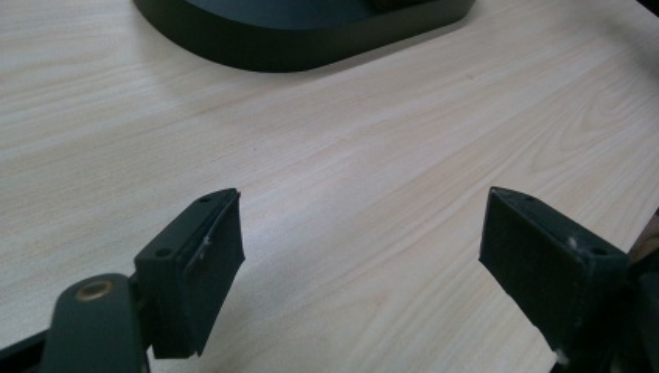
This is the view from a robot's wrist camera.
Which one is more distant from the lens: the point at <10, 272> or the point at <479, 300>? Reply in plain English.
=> Out of the point at <10, 272> and the point at <479, 300>, the one further from the camera is the point at <479, 300>.
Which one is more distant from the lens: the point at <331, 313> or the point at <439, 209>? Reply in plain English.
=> Out of the point at <331, 313> and the point at <439, 209>, the one further from the camera is the point at <439, 209>.
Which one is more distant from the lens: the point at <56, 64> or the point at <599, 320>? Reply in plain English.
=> Out of the point at <56, 64> and the point at <599, 320>, the one further from the camera is the point at <56, 64>.
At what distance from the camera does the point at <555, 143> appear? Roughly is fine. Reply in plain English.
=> The camera's distance to the point at <555, 143> comes out to 24 cm.
